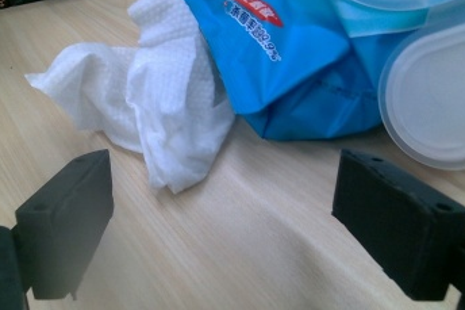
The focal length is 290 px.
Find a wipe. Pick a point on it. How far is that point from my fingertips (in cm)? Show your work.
Where the fingertips would meet: pixel (220, 164), depth ≈ 11.2 cm
Wipe: pixel (142, 92), depth ≈ 15.6 cm
Forward = object depth − fingertip depth = 15.6 − 11.2 = 4.4 cm
Right of the fingertips ≈ -3.8 cm
Down from the fingertips ≈ -3.5 cm
Distance = √(forward² + right² + down²) = √(4.4² + (-3.8)² + (-3.5)²) = 6.8 cm
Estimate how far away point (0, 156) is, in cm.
19.5
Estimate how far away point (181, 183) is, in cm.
15.2
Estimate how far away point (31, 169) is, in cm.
18.5
